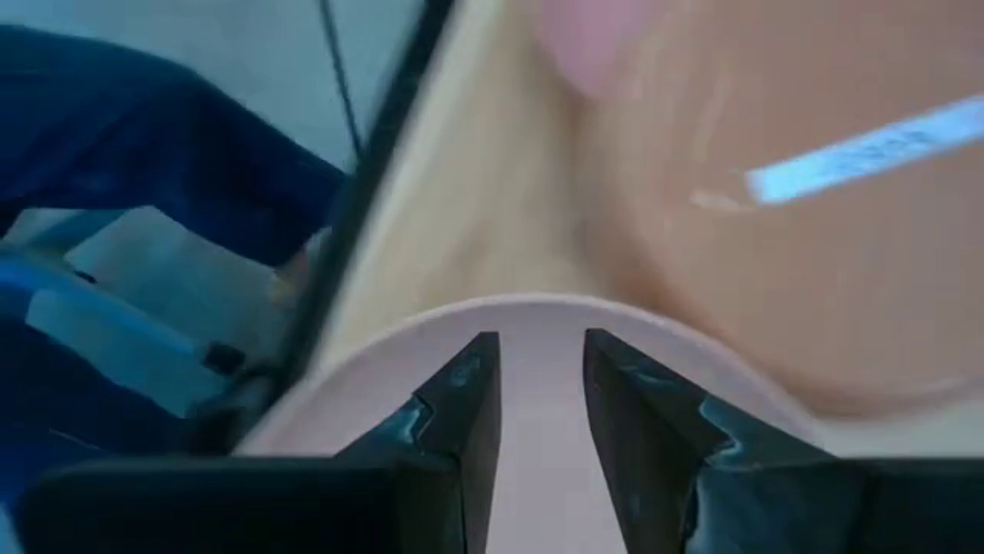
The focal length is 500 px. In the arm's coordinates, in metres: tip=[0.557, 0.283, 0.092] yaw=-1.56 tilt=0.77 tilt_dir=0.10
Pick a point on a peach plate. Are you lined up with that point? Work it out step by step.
Peach plate: at (529, 347)
Going straight down, the gripper lands at: (537, 413)
Offset right in the picture: about -0.002 m
Offset up in the picture: about 0.024 m
Picture right, in the arm's axes = (cos(yaw), sin(yaw)) = (cos(-1.56), sin(-1.56)) = (0.011, -1.000)
Picture up, in the arm's axes = (-sin(yaw), cos(yaw)) = (1.000, 0.011)
Move = offset right * picture right + offset up * picture up = -0.002 * (0.011, -1.000) + 0.024 * (1.000, 0.011) = (0.024, 0.002) m
Goal = tip + move = (0.557, 0.283) + (0.024, 0.002) = (0.581, 0.285) m
Distance to move = sqrt(0.024^2 + 0.002^2) = 0.024 m
Lined up (within 0.02 m)? 0.024 >= 0.02, so no
